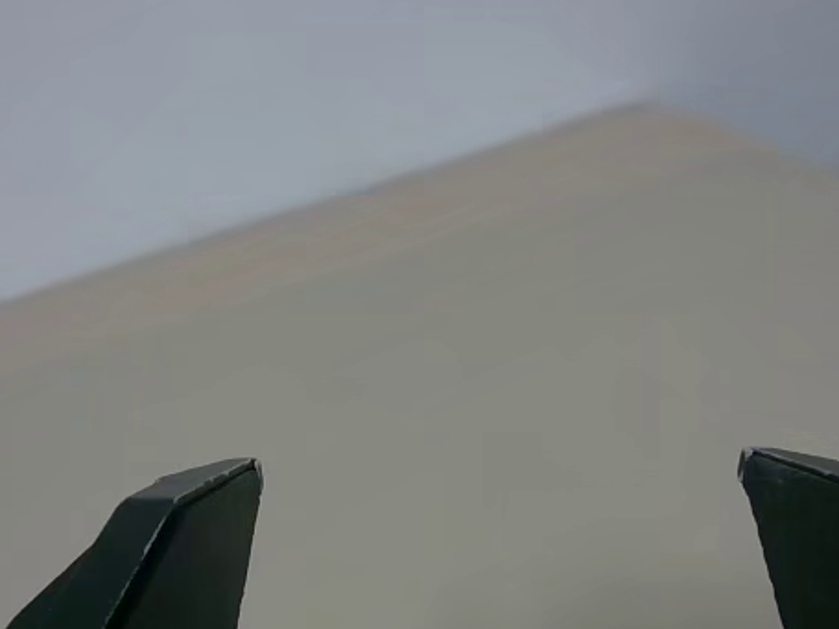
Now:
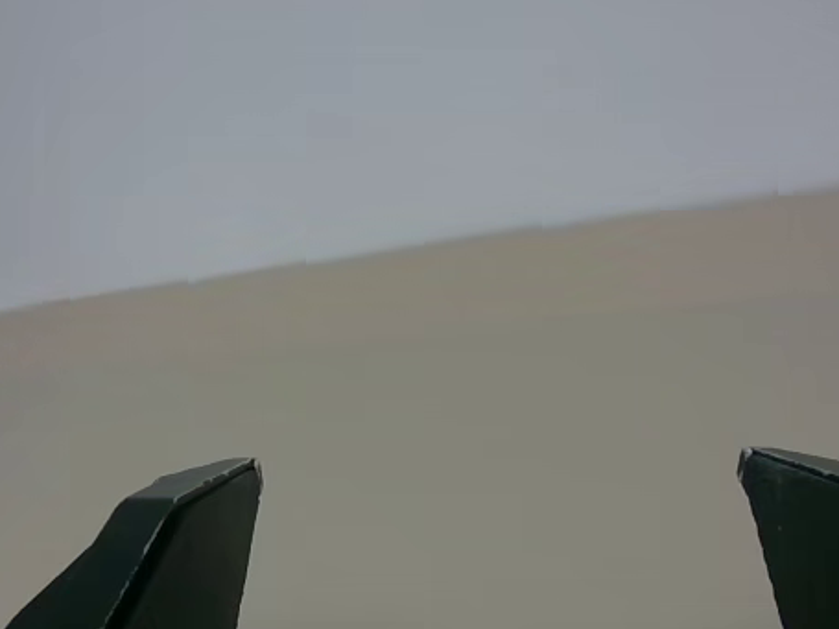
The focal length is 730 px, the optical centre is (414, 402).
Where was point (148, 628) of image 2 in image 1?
on the gripper
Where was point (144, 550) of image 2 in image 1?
on the gripper
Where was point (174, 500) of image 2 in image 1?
on the gripper
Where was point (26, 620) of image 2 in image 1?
on the gripper
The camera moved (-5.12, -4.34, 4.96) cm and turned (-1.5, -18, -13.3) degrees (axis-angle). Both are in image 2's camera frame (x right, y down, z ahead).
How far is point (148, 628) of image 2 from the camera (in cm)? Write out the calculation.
Match in image 1: it moves with the camera, so can't triangulate
Depth by eye: about 6.6 cm
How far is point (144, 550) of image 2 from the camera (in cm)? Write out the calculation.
Match in image 1: it moves with the camera, so can't triangulate
Depth by eye: about 6.9 cm
